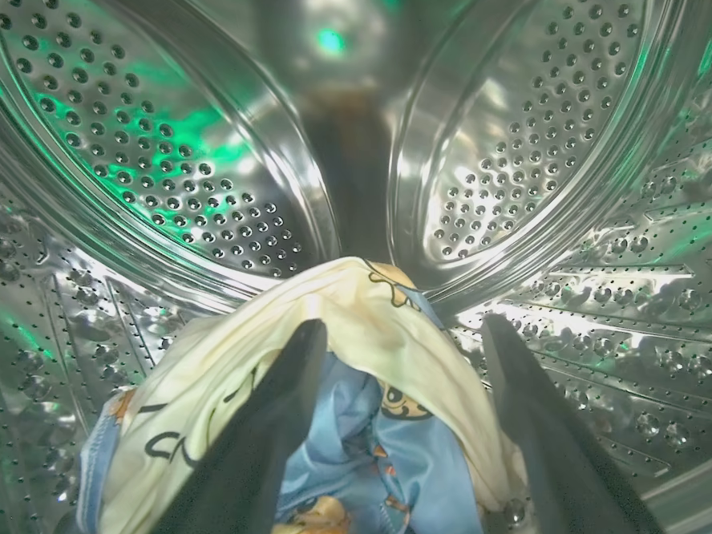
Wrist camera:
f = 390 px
Need depth of the clothes near (375, 425) from the camera. In cm, please.
Roughly 16.9cm from the viewpoint.

Find the depth of the surface at (381, 115). In cm, please.
Somewhere near 28.8cm.

Which is at a greater distance from the camera, the surface at (673, 351) or the surface at (302, 66)?
I think the surface at (302, 66).

Less than 13cm from the camera: is that where the surface at (519, 9) is?
no

